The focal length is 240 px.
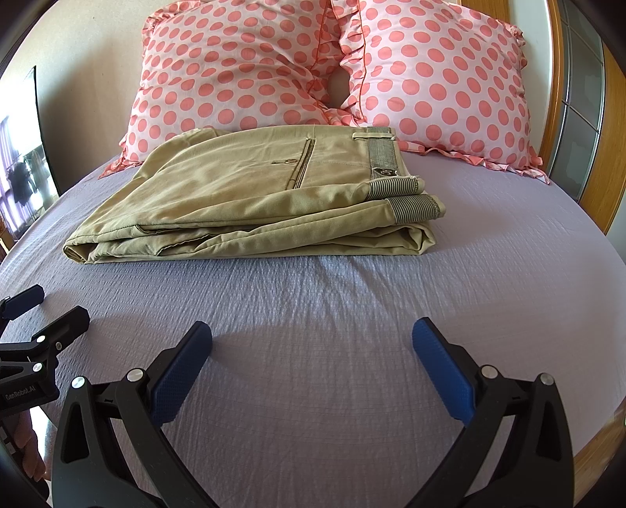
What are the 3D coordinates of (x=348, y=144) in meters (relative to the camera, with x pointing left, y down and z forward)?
(-0.037, -0.115, 0.232)

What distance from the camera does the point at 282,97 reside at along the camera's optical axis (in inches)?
13.29

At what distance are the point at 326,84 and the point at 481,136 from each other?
32.2 centimetres

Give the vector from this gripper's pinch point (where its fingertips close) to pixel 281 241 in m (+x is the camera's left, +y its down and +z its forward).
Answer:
(0.019, -0.043, 0.004)

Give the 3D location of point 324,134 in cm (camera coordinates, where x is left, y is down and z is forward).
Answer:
(-1.3, -13.8, 25.4)

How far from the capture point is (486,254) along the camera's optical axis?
0.150 m

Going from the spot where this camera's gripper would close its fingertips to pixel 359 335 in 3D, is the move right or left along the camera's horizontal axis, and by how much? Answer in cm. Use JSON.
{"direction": "right", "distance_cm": 2.1}

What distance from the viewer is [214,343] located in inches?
4.16

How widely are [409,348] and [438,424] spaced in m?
0.041

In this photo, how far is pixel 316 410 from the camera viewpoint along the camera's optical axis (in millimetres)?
83

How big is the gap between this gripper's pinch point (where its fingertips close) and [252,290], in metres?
0.039

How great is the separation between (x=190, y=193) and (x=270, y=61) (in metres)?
0.347

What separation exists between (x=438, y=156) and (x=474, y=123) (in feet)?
0.292

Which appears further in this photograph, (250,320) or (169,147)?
(169,147)

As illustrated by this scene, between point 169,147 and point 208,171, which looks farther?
point 169,147

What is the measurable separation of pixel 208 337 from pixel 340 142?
21.9 cm

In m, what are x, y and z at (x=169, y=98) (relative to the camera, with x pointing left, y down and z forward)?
(0.258, -0.282, 0.311)

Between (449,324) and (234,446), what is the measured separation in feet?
0.389

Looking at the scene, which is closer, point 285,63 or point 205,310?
point 205,310

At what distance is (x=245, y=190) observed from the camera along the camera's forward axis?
0.161 metres

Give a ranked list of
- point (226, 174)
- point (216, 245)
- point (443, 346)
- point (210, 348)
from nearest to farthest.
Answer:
point (443, 346) < point (210, 348) < point (216, 245) < point (226, 174)

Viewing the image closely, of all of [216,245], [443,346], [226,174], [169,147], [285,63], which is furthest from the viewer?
[285,63]

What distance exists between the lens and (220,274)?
0.454 feet

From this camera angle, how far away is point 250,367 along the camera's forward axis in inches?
3.84

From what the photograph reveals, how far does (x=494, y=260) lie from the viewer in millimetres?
145

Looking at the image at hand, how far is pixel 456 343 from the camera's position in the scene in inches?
3.97

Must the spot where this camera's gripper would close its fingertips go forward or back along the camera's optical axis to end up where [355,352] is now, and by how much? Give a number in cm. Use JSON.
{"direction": "back", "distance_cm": 2.6}
